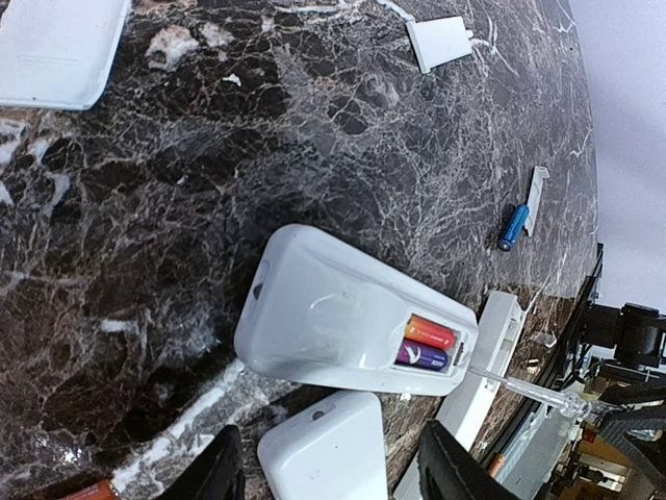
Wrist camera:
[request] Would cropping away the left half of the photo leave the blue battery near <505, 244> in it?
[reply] Yes
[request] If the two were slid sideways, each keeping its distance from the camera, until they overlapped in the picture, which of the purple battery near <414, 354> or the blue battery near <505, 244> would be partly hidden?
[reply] The blue battery
